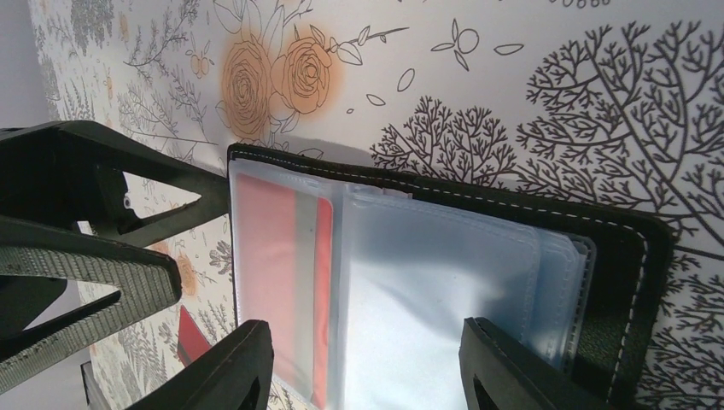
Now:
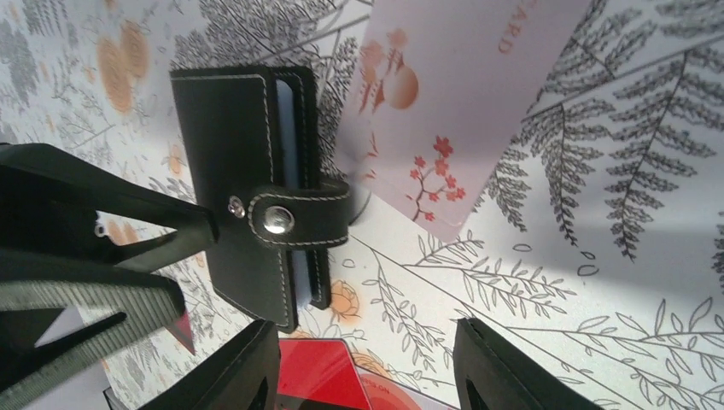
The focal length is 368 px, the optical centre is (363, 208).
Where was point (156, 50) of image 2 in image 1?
[361, 95]
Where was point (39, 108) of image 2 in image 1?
[100, 64]
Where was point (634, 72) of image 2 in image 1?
out of view
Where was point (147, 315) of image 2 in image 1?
moved
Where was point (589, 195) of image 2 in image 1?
out of view
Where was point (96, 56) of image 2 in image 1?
[222, 48]
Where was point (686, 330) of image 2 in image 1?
out of view
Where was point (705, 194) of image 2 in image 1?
out of view
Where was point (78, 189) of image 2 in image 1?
moved
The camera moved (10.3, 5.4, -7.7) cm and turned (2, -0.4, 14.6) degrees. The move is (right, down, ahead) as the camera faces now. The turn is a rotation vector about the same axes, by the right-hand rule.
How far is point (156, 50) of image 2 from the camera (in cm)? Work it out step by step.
In image 1: (361, 95)
Lens distortion: small
Without the rotation = (361, 95) rotated by (-2, 0.4, -14.6) degrees = (337, 113)
Parallax in x = 337 - 156 = 181 px
Pixels from centre = 337 - 363 = -26 px
Depth = (focal length * move right - pixels from centre * move ahead) / parallax = (368 * 10.3 - (-26) * (-7.7)) / 181 = (3790.4 - 200.2) / 181 = 3590.2 / 181 = 19.8 cm
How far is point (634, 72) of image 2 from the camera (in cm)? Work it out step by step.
In image 1: out of view, so can't triangulate
Depth by eye ≈ 7.6 cm
